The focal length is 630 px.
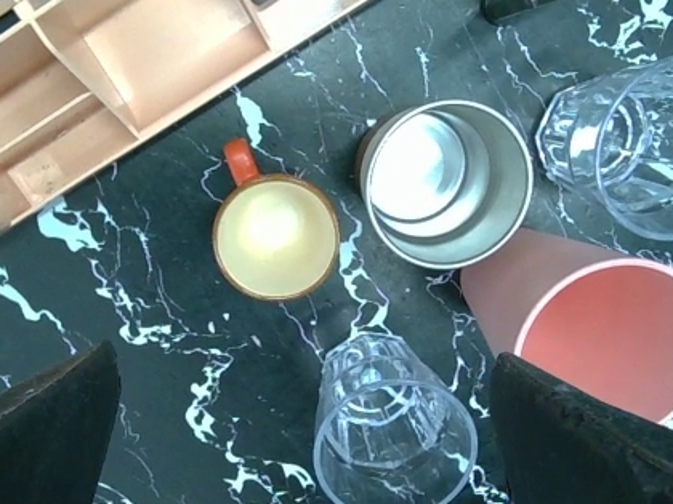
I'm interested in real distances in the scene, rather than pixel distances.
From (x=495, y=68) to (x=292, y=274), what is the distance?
0.164 meters

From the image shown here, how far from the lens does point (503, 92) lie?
14.35 inches

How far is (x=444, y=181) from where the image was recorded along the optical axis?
0.372 metres

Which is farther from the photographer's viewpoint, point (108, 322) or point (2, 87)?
point (108, 322)

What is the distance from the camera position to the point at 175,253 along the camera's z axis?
0.369 meters

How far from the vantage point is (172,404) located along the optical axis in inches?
15.47

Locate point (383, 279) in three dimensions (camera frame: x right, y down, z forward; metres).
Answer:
(0.029, 0.017, 0.386)

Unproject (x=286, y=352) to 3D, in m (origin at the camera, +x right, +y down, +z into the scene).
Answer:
(-0.032, 0.063, 0.391)

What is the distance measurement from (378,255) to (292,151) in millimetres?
81

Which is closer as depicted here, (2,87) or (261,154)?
(2,87)

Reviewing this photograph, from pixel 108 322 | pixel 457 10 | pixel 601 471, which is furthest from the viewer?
pixel 108 322

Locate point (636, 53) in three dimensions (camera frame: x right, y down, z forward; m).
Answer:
(0.170, -0.112, 0.366)

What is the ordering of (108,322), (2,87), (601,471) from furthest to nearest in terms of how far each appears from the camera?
(108,322) > (2,87) > (601,471)

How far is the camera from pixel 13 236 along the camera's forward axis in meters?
0.358

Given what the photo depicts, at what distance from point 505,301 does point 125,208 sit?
21.6cm

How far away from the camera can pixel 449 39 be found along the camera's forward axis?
0.354 meters

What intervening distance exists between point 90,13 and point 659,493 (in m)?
0.297

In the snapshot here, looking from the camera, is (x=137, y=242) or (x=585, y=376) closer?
(x=585, y=376)

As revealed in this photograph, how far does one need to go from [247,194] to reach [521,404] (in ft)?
0.693

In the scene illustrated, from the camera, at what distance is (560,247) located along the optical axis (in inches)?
11.74

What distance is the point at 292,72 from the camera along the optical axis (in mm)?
351

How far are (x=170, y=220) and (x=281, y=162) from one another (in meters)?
0.073

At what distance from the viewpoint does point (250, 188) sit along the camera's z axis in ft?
1.015
